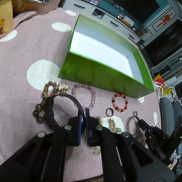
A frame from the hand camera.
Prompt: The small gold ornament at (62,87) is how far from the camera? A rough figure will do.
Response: approximately 0.15 metres

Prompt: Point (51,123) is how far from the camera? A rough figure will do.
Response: approximately 0.12 metres

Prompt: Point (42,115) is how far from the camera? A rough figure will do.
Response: approximately 0.12 metres

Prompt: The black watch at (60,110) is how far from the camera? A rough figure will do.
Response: approximately 0.14 metres

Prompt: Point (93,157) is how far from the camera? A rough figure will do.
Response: approximately 0.14 metres

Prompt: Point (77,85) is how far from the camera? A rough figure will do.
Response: approximately 0.17 metres

